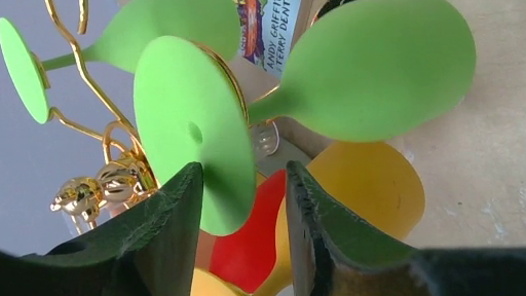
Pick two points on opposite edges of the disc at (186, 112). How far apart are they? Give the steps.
True span ≈ 7.5 cm
Edges: (159, 38), (231, 232)
Span in the image = √((231 - 159)² + (232 - 38)²) = 207 px
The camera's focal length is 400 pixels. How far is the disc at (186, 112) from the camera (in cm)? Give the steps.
Depth = focal length · true span / span in the image = 400 · 7.5 / 207 = 14.5 cm
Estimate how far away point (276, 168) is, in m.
0.484
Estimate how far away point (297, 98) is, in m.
0.173
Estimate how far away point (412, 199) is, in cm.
27.7
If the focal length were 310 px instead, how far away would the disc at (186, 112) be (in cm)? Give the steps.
Depth = focal length · true span / span in the image = 310 · 7.5 / 207 = 11.2 cm
